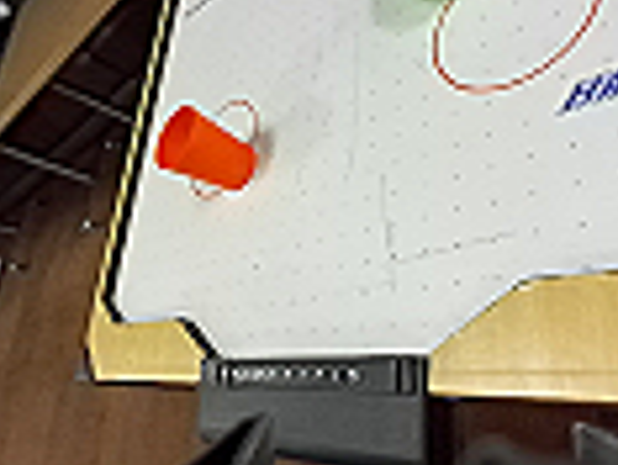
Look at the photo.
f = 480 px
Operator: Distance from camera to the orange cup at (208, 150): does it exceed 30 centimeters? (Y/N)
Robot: Y
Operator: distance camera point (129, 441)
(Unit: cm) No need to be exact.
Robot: About 212 centimeters
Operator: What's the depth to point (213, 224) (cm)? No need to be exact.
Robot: About 54 centimeters
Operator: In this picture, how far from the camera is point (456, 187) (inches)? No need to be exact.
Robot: About 13 inches
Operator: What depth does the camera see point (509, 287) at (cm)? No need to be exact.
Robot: About 27 centimeters
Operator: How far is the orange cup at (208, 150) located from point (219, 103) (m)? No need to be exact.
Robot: About 0.17 meters
